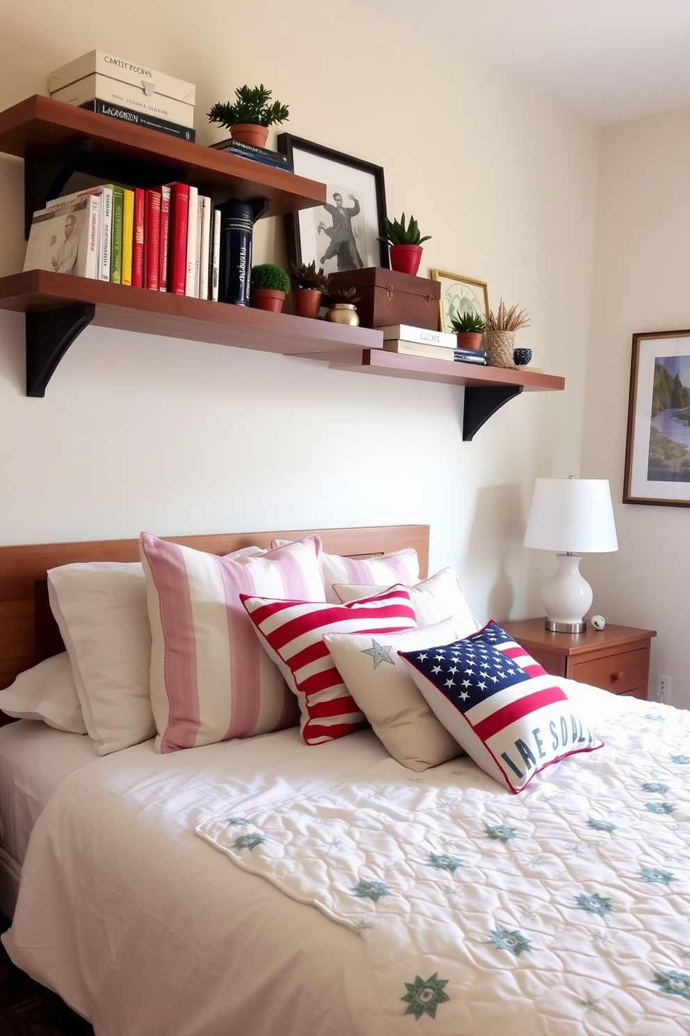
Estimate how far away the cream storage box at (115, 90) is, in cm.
181.6
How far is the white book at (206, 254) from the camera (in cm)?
191.4
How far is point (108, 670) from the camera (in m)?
1.824
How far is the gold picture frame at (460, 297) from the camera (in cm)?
295.3
